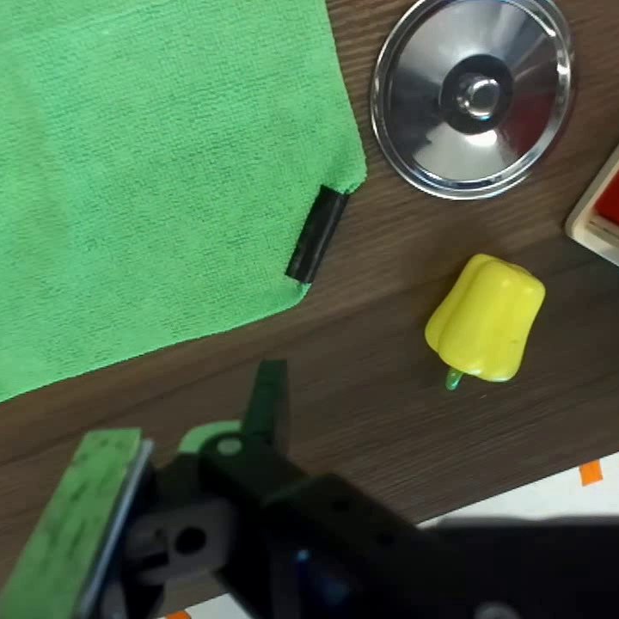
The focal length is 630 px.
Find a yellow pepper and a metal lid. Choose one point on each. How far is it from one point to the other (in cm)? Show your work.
Yellow pepper: at (480, 323), depth ≈ 30.0 cm
Metal lid: at (472, 93), depth ≈ 28.6 cm
Gap across the image ≈ 10.5 cm
Depth gap = 30.0 - 28.6 = 1.4 cm
Straight-line distance = sqrt(gap across the image^2 + depth gap^2) = sqrt(10.5^2 + 1.4^2) = 10.6 cm
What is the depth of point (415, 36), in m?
0.271
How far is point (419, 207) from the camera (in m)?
0.312
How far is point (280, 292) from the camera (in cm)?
31.9
